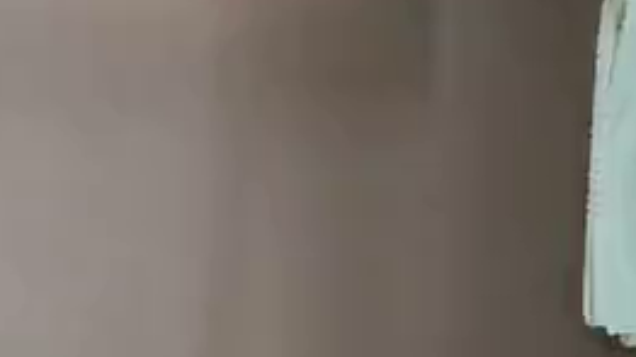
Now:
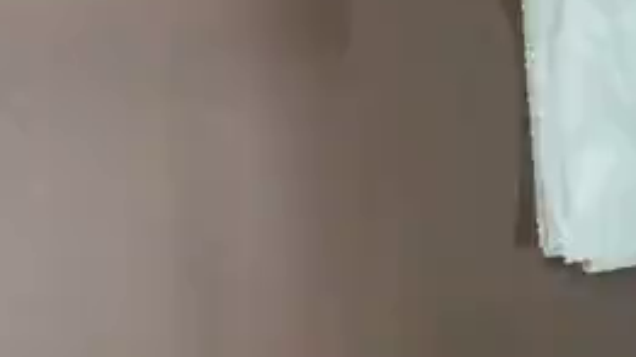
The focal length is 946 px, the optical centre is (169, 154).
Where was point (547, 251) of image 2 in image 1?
[589, 319]
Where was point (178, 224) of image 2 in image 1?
[244, 251]
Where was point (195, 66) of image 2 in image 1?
[283, 102]
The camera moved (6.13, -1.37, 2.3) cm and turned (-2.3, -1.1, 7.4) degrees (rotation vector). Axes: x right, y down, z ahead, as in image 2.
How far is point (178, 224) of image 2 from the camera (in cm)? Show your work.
Same point in image 1: (244, 251)
Lens distortion: small
Without the rotation = (244, 251) rotated by (2.3, 1.1, -7.4) degrees = (271, 201)
Parallax in x = 271 - 178 = 93 px
Pixels from centre = 271 - 169 = 102 px
Depth = (focal length × move right - pixels from centre × move ahead) / parallax = (946 × 6.13 - 102 × 2.3) / 93 = (5798.98 - 234.6) / 93 = 5564.38 / 93 = 59.8 cm
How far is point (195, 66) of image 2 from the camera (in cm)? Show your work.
Same point in image 1: (283, 102)
Lens distortion: small
Without the rotation = (283, 102) rotated by (2.3, 1.1, -7.4) degrees = (292, 48)
Parallax in x = 292 - 195 = 97 px
Pixels from centre = 292 - 169 = 123 px
Depth = (focal length × move right - pixels from centre × move ahead) / parallax = (946 × 6.13 - 123 × 2.3) / 97 = (5798.98 - 282.9) / 97 = 5516.08 / 97 = 56.9 cm
